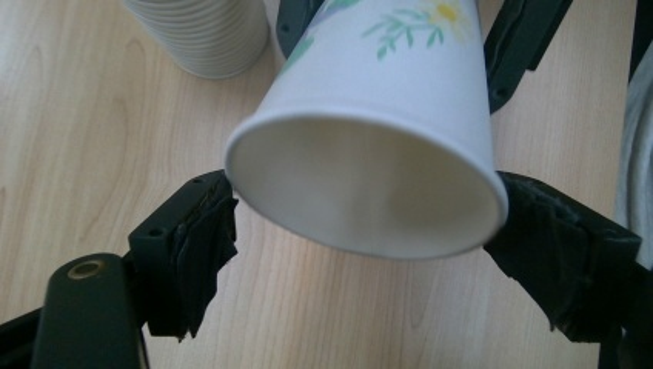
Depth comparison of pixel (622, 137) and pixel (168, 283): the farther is pixel (622, 137).
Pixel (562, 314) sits 65 millimetres from the camera.
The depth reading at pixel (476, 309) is 219 millimetres.
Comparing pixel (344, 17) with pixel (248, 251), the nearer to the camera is pixel (344, 17).
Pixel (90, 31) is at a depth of 227 millimetres.
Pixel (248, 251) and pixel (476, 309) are 155 millimetres apart.
